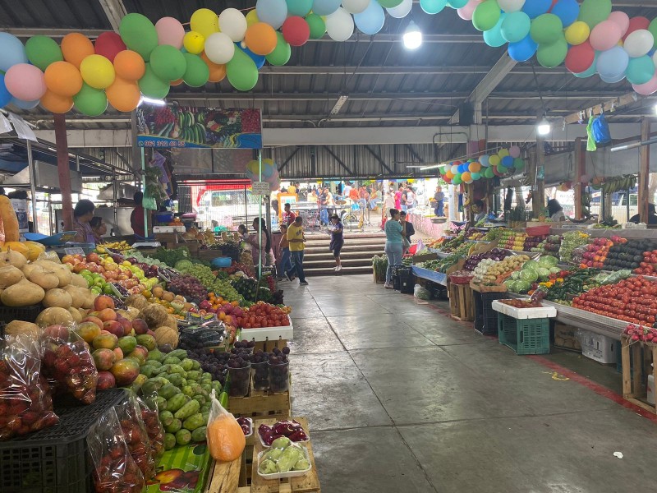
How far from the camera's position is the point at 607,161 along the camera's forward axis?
11.3 m

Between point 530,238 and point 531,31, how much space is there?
4145 millimetres

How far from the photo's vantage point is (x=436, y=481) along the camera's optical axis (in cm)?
324

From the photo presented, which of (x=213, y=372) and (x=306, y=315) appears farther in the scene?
(x=306, y=315)

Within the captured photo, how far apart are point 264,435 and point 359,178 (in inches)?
551

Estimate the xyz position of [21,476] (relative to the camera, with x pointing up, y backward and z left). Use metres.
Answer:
(-0.78, -1.61, 1.04)

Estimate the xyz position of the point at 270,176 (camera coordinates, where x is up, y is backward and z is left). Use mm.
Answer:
(1763, -12000, 1454)

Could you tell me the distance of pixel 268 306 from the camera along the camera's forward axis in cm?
539

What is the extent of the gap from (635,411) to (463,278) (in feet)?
13.4

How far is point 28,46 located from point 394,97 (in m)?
9.89

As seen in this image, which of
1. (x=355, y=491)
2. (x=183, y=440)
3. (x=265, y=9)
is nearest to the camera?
(x=183, y=440)

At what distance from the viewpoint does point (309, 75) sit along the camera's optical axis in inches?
466

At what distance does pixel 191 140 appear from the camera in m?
7.79

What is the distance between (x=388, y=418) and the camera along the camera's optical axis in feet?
14.1

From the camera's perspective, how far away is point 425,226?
80.1 feet

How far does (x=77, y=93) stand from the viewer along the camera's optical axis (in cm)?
495

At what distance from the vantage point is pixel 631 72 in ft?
19.3

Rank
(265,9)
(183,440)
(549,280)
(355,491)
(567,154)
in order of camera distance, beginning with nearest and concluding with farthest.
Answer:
(183,440) < (355,491) < (265,9) < (549,280) < (567,154)

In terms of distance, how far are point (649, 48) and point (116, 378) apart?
6.68 m

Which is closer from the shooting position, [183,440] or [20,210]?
[183,440]

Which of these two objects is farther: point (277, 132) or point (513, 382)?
point (277, 132)

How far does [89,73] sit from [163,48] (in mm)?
776

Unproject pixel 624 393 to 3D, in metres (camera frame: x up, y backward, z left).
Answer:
(-1.41, -4.60, -2.85)
